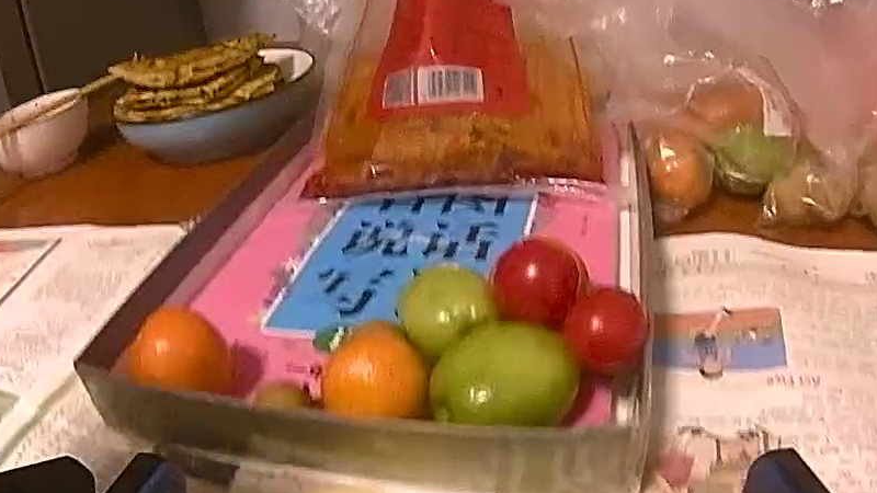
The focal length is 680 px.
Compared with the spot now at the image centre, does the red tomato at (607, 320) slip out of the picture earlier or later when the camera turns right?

later

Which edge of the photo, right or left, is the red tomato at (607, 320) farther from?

left

